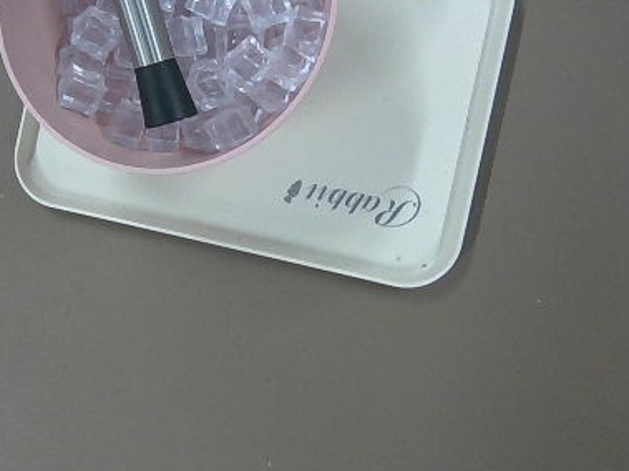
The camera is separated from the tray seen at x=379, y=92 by 505 mm.
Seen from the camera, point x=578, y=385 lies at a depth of 508 mm.
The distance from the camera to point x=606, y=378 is 506 mm.
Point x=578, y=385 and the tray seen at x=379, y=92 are 224 mm apart.
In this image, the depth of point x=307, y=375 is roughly 526 mm.
